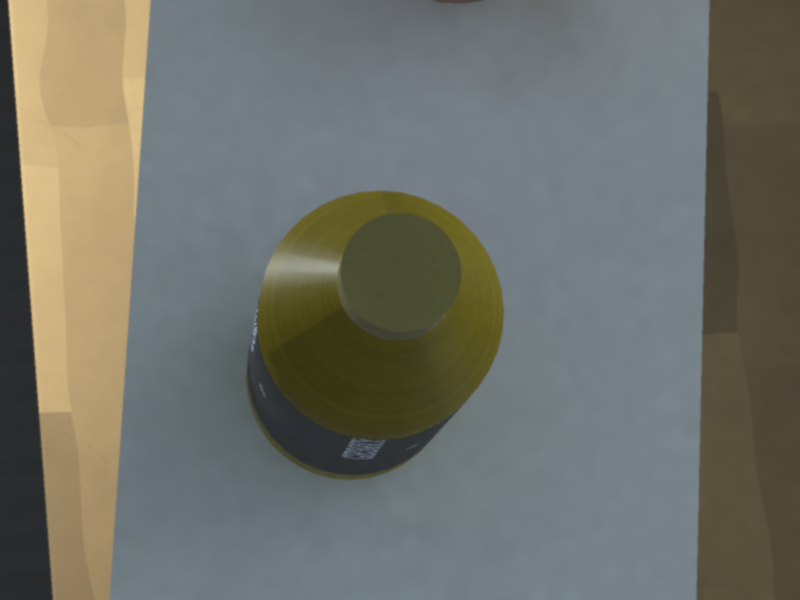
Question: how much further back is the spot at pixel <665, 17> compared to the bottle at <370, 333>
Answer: around 19.7 cm

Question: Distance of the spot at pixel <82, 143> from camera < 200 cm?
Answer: yes

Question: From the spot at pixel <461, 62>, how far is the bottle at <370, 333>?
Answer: around 20.9 cm

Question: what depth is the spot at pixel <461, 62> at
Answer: around 76.3 cm

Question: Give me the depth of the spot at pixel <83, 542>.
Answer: around 139.2 cm

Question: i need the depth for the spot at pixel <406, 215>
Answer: around 56.9 cm

